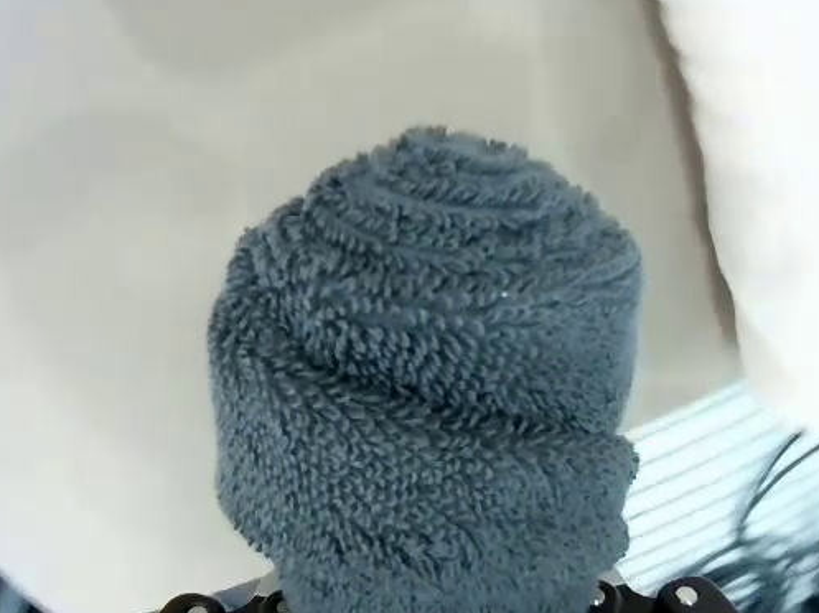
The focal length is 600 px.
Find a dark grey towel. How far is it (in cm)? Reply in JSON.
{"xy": [422, 335], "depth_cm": 7.1}
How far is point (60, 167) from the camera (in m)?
0.20
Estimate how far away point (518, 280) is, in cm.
7.3
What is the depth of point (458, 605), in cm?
7.9
